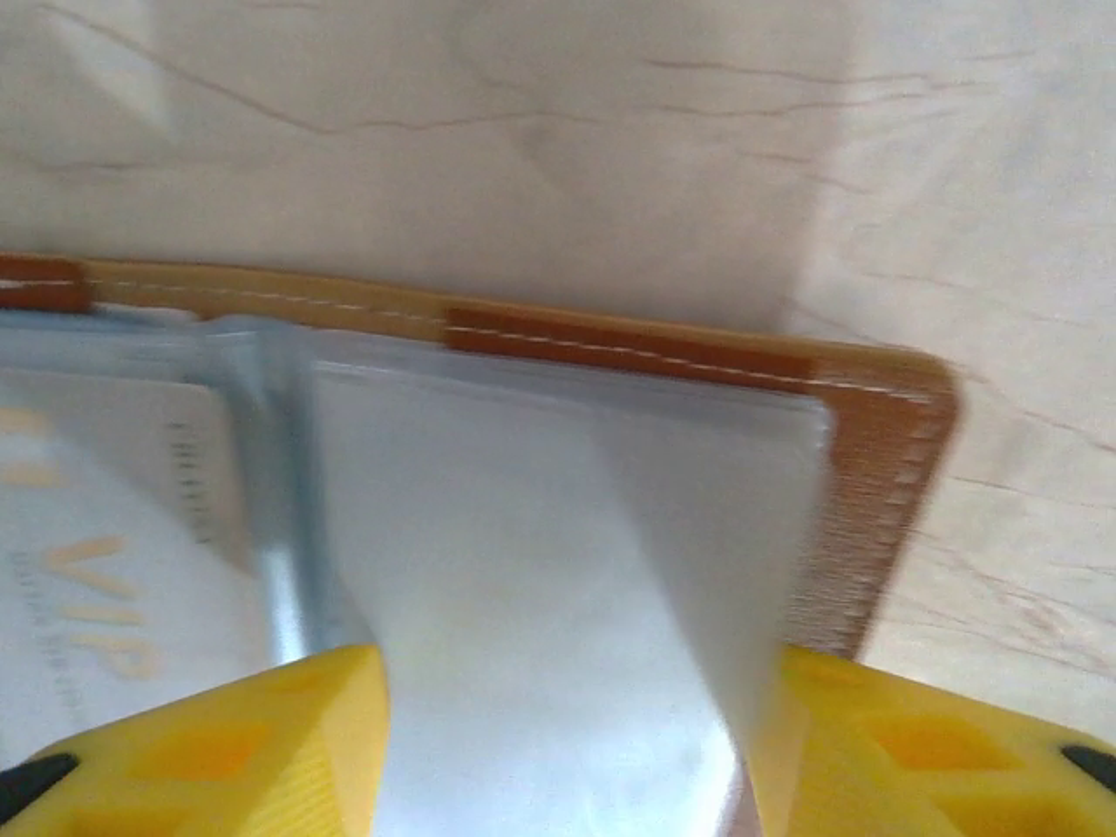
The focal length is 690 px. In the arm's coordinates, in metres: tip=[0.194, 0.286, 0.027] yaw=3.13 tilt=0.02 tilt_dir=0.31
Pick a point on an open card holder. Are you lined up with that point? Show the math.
Open card holder: pixel (881, 457)
Where the gripper would land: (560, 678)
Offset right in the image ≈ 0.037 m
Offset up in the image ≈ 0.034 m
Image right, in the arm's axes = (cos(yaw), sin(yaw)) = (cos(3.13), sin(3.13)) = (-1.000, 0.012)
Image up, in the arm's axes = (-sin(yaw), cos(yaw)) = (-0.012, -1.000)
Move = offset right × image right + offset up × image up = 0.037 × (-1.000, 0.012) + 0.034 × (-0.012, -1.000) = (-0.037, -0.034) m
Target = tip + move = (0.194, 0.286) + (-0.037, -0.034) = (0.157, 0.252) m
Distance to move = √((-0.037)² + (-0.034)²) = 0.050 m
Lined up (within 0.02 m)? 0.050 ≥ 0.02, so no
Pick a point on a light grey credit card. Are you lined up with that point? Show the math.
Light grey credit card: pixel (107, 522)
Where the gripper would land: (560, 678)
Offset right in the image ≈ -0.057 m
Offset up in the image ≈ 0.024 m
Image right, in the arm's axes = (cos(yaw), sin(yaw)) = (cos(3.13), sin(3.13)) = (-1.000, 0.012)
Image up, in the arm's axes = (-sin(yaw), cos(yaw)) = (-0.012, -1.000)
Move = offset right × image right + offset up × image up = -0.057 × (-1.000, 0.012) + 0.024 × (-0.012, -1.000) = (0.057, -0.025) m
Target = tip + move = (0.194, 0.286) + (0.057, -0.025) = (0.251, 0.261) m
Distance to move = √(0.057² + (-0.025)²) = 0.062 m
Lined up (within 0.02 m)? 0.062 ≥ 0.02, so no
